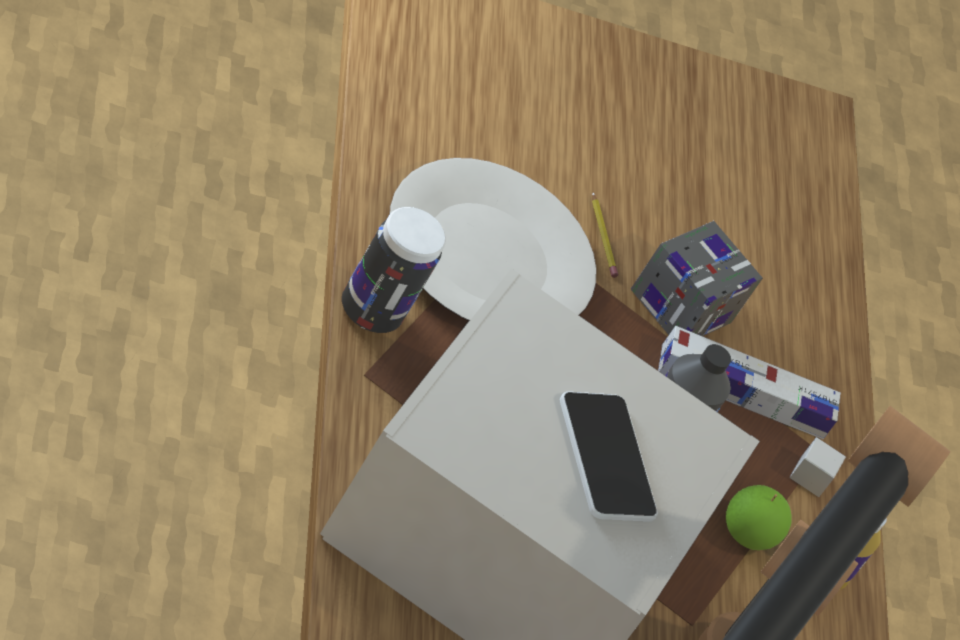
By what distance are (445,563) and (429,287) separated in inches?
16.18

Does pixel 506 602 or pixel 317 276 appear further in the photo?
pixel 317 276

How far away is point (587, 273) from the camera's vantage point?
12.560 feet

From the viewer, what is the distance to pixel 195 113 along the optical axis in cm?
512.0

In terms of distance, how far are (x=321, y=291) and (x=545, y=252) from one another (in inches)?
46.96

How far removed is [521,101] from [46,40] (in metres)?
1.31

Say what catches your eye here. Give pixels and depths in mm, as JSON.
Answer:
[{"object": "box", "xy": [696, 281], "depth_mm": 3790}]

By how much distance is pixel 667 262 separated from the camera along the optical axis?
12.492ft

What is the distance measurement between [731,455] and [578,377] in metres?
0.17

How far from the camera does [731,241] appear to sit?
3851 mm

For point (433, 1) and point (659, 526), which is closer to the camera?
point (659, 526)

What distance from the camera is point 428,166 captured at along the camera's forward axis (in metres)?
3.83

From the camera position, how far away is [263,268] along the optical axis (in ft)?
16.34

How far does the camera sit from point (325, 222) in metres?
5.08

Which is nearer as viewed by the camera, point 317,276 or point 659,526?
point 659,526

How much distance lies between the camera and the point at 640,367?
3.54 m

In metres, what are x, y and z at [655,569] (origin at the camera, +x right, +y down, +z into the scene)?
(0.170, 0.242, 3.379)

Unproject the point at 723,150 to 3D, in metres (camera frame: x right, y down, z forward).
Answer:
(0.284, -0.198, 4.070)
